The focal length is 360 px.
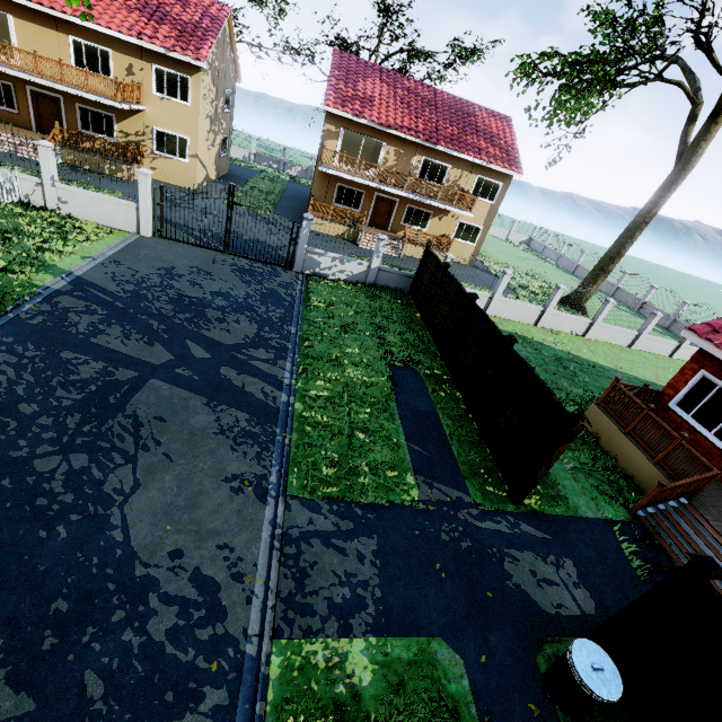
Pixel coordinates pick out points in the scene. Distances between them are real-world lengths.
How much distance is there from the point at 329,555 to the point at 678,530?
7.98 m

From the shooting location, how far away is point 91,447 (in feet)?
21.3

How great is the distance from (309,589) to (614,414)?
10156 mm

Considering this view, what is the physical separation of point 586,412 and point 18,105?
32.1 metres

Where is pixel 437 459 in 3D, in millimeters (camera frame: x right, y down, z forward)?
(1814, 2352, 8602)

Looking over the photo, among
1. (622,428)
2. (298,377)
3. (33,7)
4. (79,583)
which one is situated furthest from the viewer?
(33,7)

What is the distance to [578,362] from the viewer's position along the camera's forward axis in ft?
53.4

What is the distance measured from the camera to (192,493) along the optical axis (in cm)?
632

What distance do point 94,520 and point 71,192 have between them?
14.3m

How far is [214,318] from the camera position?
1120 cm

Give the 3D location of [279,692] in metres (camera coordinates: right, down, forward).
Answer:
(-1.02, 4.14, 4.51)

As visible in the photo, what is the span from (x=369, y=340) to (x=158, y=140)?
65.3 ft

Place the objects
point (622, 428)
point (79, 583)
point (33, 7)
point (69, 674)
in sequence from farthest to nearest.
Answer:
point (33, 7) → point (622, 428) → point (79, 583) → point (69, 674)

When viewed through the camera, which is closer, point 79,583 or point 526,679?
point 79,583

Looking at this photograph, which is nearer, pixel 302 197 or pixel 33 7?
pixel 33 7

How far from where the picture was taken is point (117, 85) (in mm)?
17906

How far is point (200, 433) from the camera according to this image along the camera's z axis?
7.43 meters

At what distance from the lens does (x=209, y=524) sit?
19.6 feet

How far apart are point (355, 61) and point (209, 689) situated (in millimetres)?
30798

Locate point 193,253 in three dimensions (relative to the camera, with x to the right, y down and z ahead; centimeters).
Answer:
(-690, -444, 1488)

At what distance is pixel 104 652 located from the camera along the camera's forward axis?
171 inches

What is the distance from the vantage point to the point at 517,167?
2411 cm

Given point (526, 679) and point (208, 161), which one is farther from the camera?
point (208, 161)
